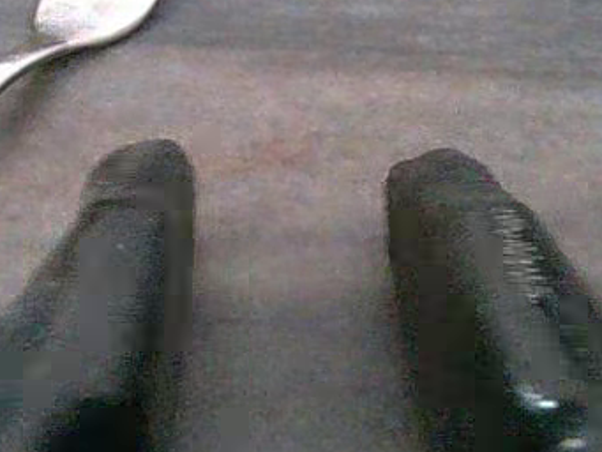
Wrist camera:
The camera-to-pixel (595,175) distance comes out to 0.104 metres.
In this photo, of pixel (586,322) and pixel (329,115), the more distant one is pixel (329,115).
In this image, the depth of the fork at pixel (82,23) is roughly 0.121 metres.
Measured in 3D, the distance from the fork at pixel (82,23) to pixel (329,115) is 0.048 metres.
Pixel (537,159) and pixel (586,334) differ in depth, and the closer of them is pixel (586,334).
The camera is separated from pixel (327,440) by 0.082 metres.
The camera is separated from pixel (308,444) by 0.081 metres.
